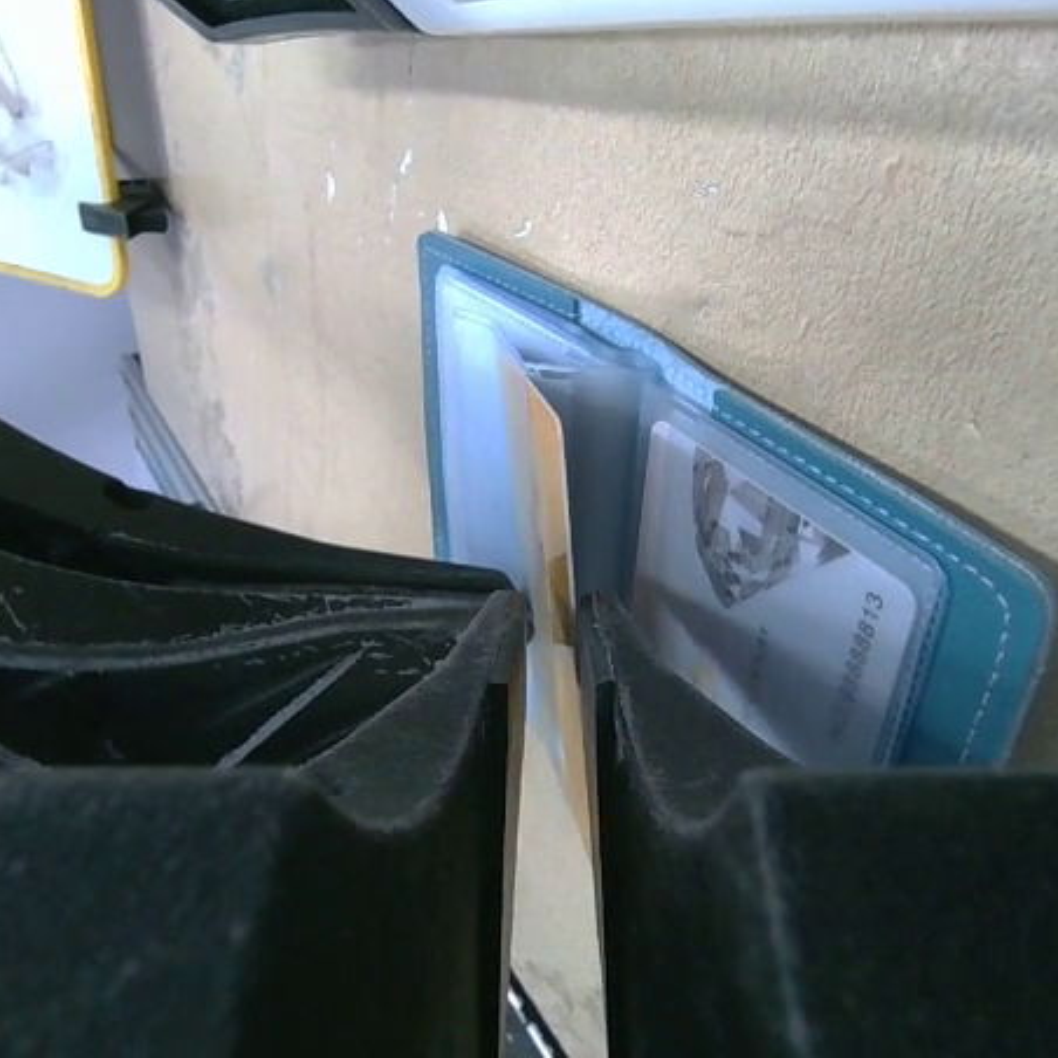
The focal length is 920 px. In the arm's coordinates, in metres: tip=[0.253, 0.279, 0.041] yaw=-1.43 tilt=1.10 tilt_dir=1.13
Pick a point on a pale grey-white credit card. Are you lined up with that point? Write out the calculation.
Pale grey-white credit card: at (764, 595)
Where the gripper would land, going straight down: (653, 576)
Error right in the image ~ 0.027 m
Error up in the image ~ 0.008 m (measured parallel to the ground, though from here the point appears below the landing spot)
Image right, in the arm's axes = (cos(yaw), sin(yaw)) = (cos(-1.43), sin(-1.43)) = (0.140, -0.990)
Image up, in the arm's axes = (-sin(yaw), cos(yaw)) = (0.990, 0.140)
Move = error right * image right + error up * image up = 0.027 * (0.140, -0.990) + 0.008 * (0.990, 0.140) = (0.012, -0.026) m
Target = tip + move = (0.253, 0.279) + (0.012, -0.026) = (0.265, 0.253) m
Length of the move = sqrt(0.012**2 + (-0.026)**2) = 0.029 m
Lined up (within 0.02 m)? 0.029 >= 0.02, so no
